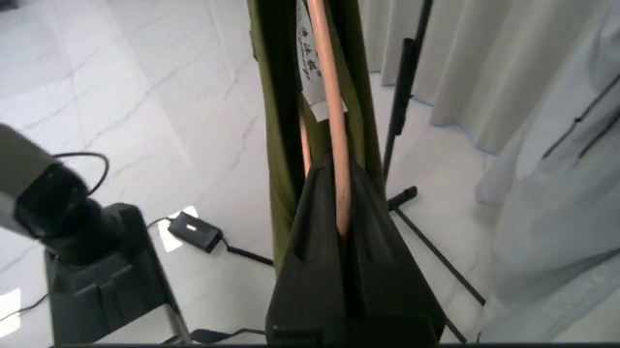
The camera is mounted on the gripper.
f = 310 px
The 3D distance between the surface at (122,159) and the surface at (51,26) comes to 1.8 meters.
Of the surface at (124,258) and the surface at (122,159), the more distant from the viewpoint is the surface at (122,159).
Of the surface at (443,121) and the surface at (51,26), the shallower in depth is the surface at (443,121).
Comparing how far the surface at (460,26) and the surface at (423,160) are from the camera, the farther is the surface at (423,160).
The 3D distance between the surface at (124,258) and the surface at (423,160) comes to 1.3 meters.
In this image, the depth of the surface at (517,115) is roughly 1.2 meters.
